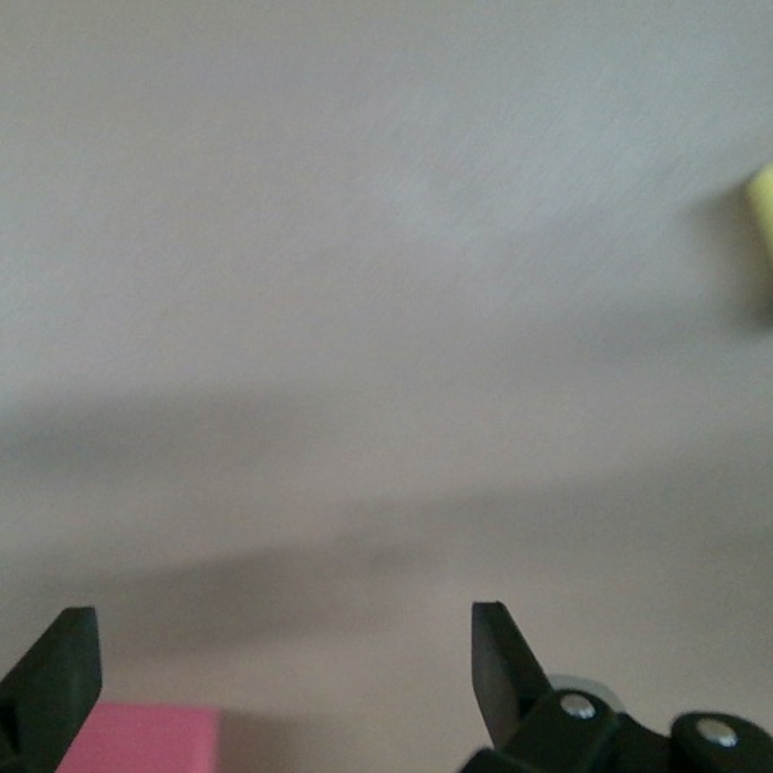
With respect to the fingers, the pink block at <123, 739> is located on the left.
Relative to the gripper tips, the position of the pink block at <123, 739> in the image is lower.
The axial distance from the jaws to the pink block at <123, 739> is 8 centimetres.
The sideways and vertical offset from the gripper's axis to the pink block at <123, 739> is 7 centimetres left and 10 centimetres down.
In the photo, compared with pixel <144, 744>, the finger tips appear higher.
